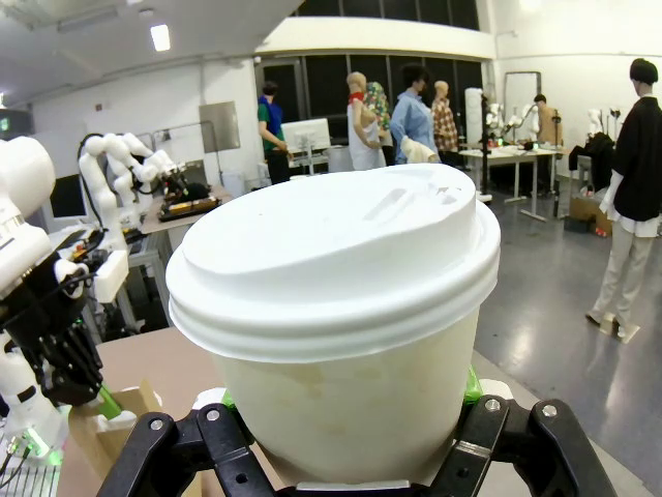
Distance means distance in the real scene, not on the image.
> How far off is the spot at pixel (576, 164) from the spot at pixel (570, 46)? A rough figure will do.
2.8m or so.
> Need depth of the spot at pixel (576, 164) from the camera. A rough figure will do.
It's 3.7m away.
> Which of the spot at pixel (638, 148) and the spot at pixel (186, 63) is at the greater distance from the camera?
That would be the spot at pixel (186, 63).
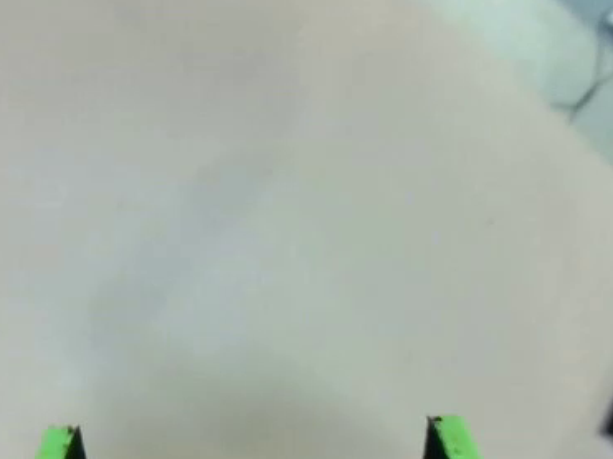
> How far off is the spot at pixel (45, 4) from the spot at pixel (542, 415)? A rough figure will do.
0.4m or so.
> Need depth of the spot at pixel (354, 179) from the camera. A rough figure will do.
It's 0.3m away.
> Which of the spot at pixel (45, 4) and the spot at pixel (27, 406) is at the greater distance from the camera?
That would be the spot at pixel (45, 4).
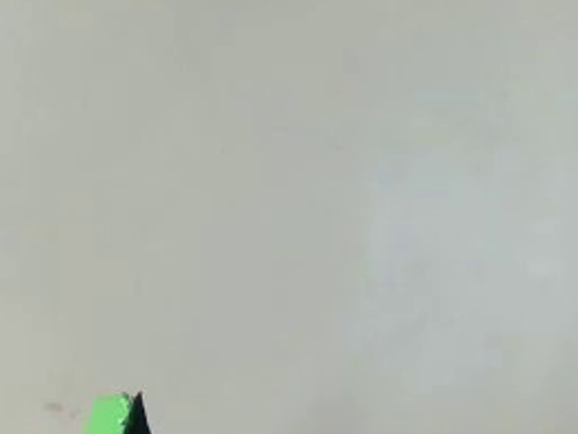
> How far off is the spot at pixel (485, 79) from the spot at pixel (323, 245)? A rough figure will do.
0.1m or so.
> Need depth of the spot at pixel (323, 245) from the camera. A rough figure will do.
It's 0.4m away.
